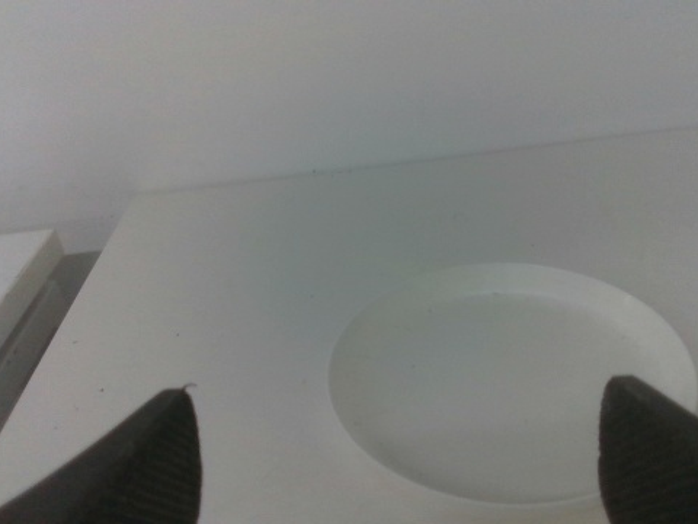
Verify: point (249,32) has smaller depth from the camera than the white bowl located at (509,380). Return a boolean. false
